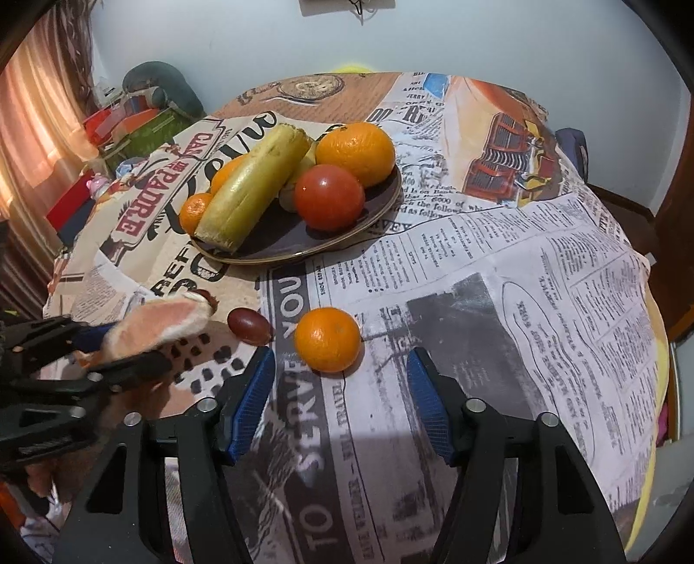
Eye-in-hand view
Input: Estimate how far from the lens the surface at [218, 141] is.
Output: 367 mm
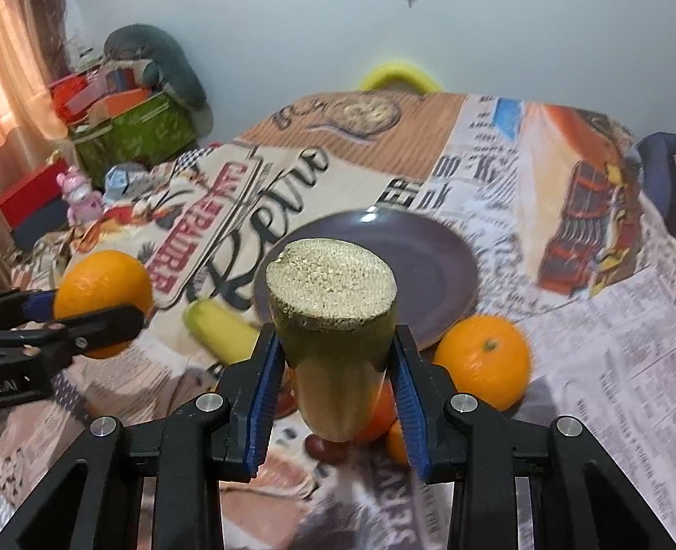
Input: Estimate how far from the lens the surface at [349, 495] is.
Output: 185 mm
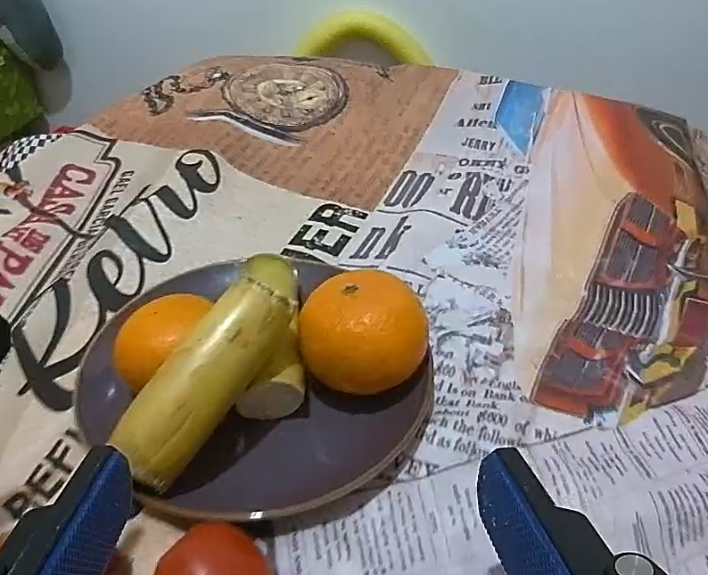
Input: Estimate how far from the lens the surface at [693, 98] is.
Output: 1130 mm
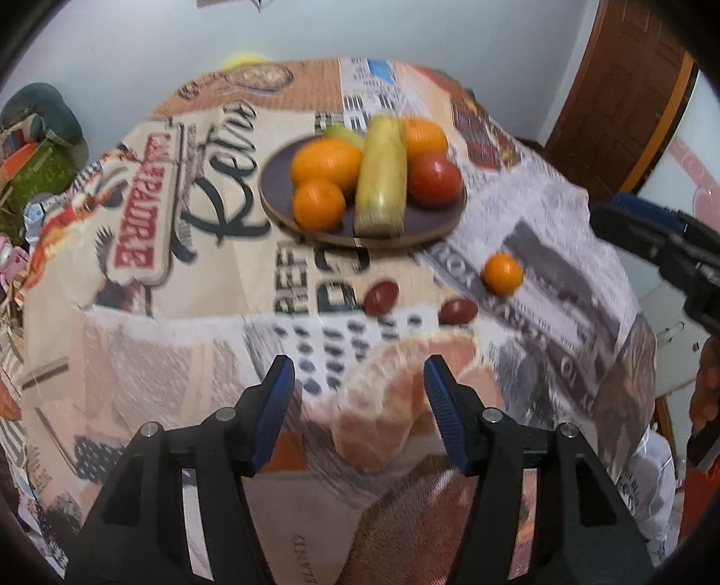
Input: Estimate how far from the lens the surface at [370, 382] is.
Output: 135 mm
